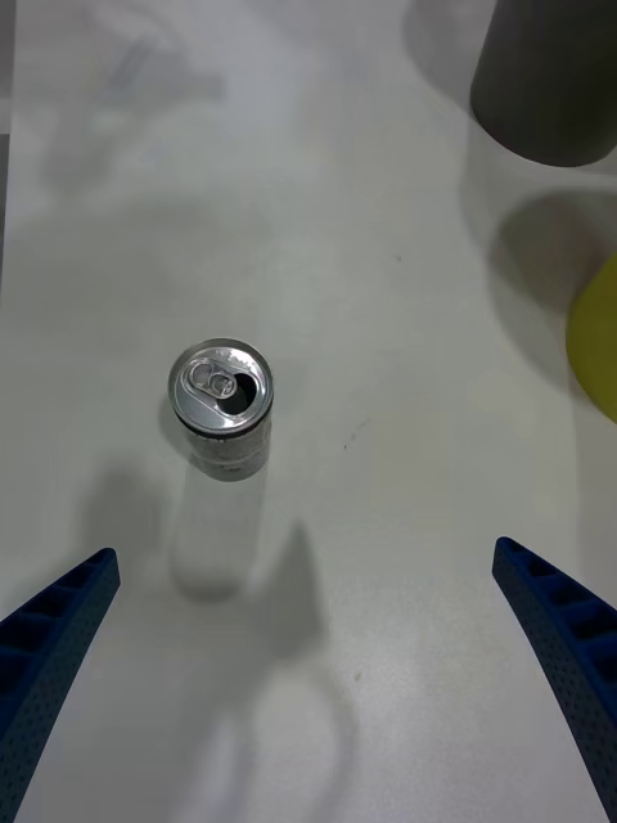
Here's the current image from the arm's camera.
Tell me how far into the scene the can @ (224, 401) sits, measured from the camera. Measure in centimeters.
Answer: 24.3 cm
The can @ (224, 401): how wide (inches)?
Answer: 1.8 in
